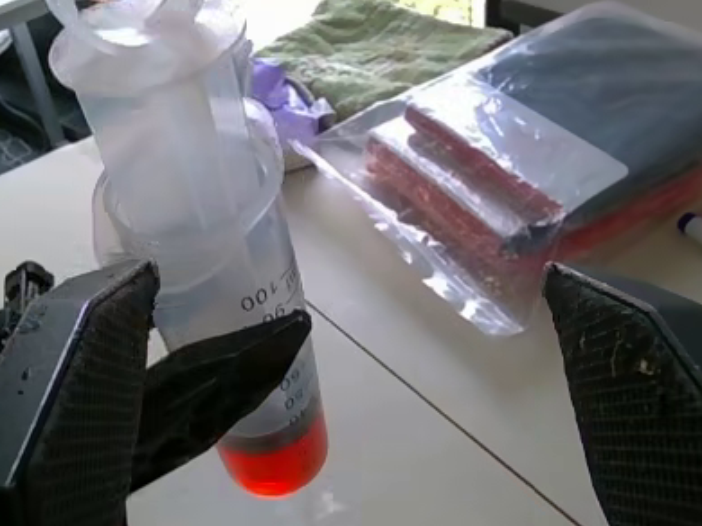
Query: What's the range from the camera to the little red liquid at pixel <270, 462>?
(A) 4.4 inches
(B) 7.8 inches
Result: B
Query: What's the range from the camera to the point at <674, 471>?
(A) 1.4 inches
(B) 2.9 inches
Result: B
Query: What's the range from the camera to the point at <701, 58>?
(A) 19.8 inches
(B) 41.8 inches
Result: A
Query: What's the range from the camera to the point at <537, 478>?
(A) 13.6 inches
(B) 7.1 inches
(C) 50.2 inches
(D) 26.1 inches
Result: A
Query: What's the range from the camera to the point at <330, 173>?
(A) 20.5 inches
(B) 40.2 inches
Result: A
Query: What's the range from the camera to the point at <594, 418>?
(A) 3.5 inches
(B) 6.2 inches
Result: A
